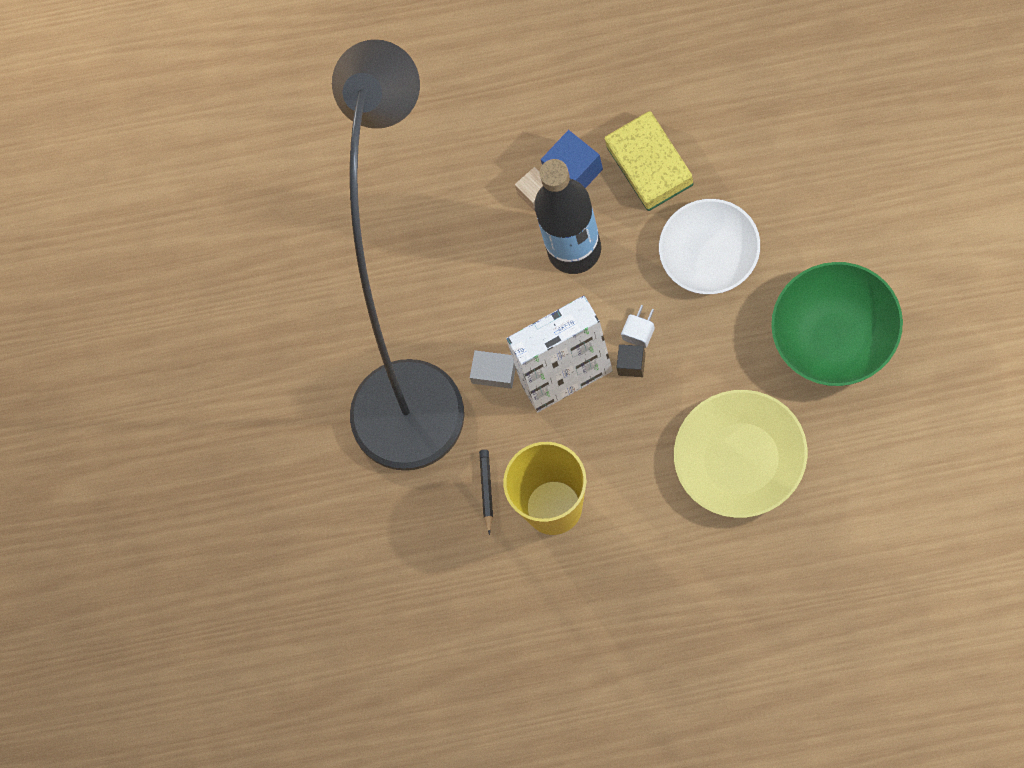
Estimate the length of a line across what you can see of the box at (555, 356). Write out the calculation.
Real span ~ 9.9 cm
Edge pixels: (519, 377), (601, 331)
Span in pixels = sqrt((601 - 519)**2 + (377 - 331)**2) = 94 px
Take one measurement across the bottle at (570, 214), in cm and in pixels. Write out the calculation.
Real span ~ 5.8 cm
Edge pixels: (539, 223), (592, 208)
Span in pixels = sqrt((592 - 539)**2 + (223 - 208)**2) = 55 px
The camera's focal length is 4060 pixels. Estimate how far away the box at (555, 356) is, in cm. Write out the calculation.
Distance from the camera = focal length * real span / span in pixels = 4060 * 9.9 / 94 = 427.6 cm
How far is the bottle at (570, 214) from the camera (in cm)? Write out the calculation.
Distance from the camera = focal length * real span / span in pixels = 4060 * 5.8 / 55 = 428.1 cm
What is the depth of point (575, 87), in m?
4.51
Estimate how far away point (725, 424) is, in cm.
436.7
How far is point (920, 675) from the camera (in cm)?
426.4
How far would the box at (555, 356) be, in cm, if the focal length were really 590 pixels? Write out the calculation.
Distance from the camera = focal length * real span / span in pixels = 590 * 9.9 / 94 = 62.1 cm
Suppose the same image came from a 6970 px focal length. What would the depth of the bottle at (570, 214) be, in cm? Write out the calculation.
Distance from the camera = focal length * real span / span in pixels = 6970 * 5.8 / 55 = 735.0 cm
